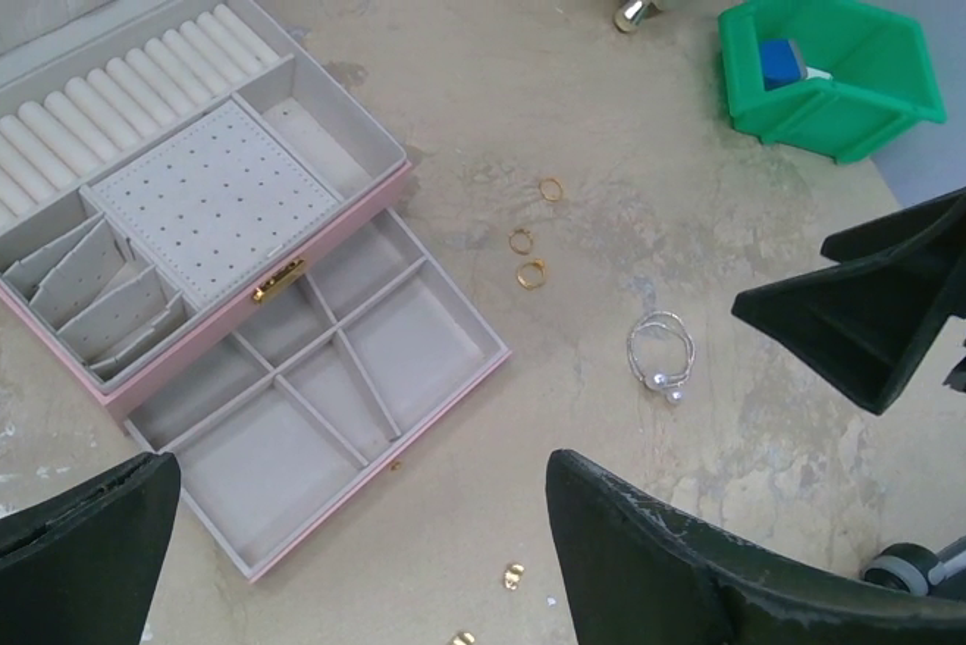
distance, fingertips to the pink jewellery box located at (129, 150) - 0.281 m
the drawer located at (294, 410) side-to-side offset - 0.054 m left
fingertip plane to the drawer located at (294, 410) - 0.162 m
